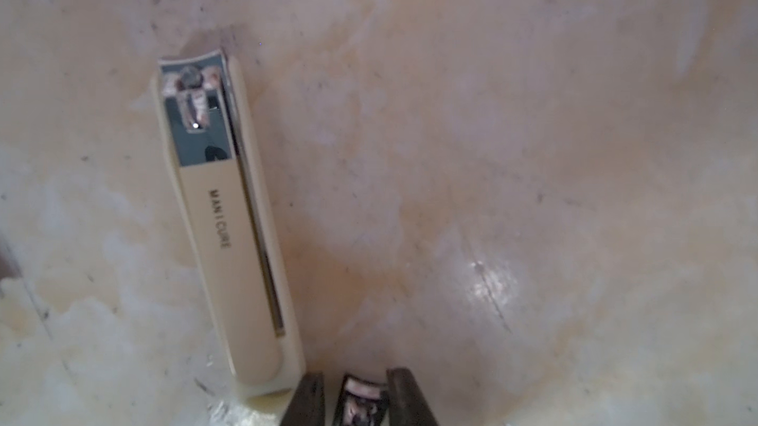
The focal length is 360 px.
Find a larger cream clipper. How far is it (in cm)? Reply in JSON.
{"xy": [232, 228], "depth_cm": 9.1}
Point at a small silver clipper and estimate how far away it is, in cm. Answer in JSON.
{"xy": [359, 414], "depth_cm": 10.1}
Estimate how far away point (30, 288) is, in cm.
9.9
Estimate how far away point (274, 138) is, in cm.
9.8
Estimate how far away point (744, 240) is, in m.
0.102
